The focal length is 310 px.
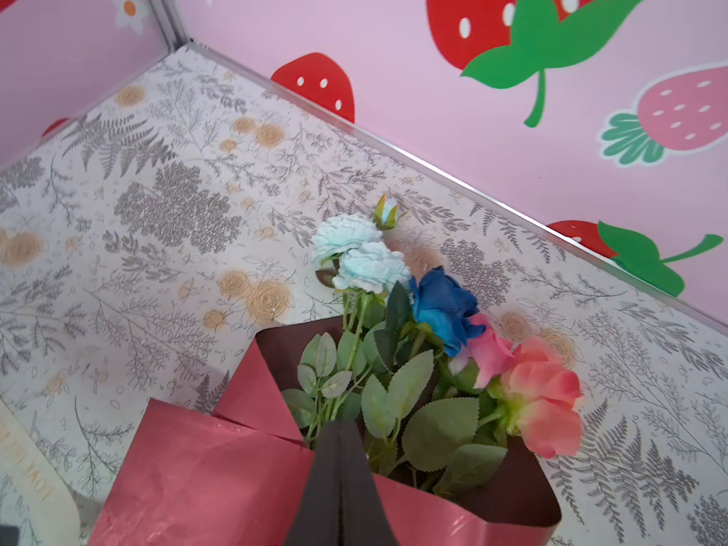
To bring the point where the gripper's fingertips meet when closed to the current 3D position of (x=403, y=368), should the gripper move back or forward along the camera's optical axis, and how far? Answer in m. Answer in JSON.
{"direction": "forward", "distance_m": 0.150}

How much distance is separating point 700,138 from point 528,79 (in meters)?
0.138

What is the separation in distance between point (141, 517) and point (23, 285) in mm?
258

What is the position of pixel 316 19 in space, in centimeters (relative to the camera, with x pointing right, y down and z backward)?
(-5.9, -28.7, -36.0)

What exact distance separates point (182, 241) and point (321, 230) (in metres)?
0.166

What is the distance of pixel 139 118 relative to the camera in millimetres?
395

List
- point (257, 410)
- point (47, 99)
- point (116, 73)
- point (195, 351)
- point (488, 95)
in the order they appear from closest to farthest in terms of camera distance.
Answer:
point (257, 410) < point (195, 351) < point (488, 95) < point (47, 99) < point (116, 73)

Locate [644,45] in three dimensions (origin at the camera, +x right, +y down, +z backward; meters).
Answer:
(0.211, -0.162, -0.246)

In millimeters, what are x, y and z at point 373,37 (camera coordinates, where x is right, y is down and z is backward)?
(10, -249, -342)

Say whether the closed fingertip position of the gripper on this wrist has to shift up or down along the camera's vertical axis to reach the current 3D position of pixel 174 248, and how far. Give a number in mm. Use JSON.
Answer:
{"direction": "up", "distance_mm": 74}

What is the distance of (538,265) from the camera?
0.359 meters

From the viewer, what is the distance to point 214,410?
0.247 meters

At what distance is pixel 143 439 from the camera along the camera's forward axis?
225 millimetres

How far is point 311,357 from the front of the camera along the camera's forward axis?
292 mm

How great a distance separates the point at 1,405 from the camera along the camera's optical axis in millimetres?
250

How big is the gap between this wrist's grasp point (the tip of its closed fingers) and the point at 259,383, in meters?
0.183

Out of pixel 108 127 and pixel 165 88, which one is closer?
pixel 108 127

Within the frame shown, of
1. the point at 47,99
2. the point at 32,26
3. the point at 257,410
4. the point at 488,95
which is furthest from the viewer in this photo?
the point at 47,99

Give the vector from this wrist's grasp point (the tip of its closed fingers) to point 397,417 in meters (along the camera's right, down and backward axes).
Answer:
(0.034, 0.056, -0.147)

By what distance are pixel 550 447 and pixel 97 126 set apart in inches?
23.88

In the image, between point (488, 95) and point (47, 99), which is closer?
point (488, 95)

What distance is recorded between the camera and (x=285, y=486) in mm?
229

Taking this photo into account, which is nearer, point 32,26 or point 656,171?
point 656,171

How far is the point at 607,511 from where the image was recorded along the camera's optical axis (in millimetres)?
272

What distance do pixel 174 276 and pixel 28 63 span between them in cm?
35.6

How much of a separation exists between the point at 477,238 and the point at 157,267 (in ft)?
1.179

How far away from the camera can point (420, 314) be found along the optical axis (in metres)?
0.253
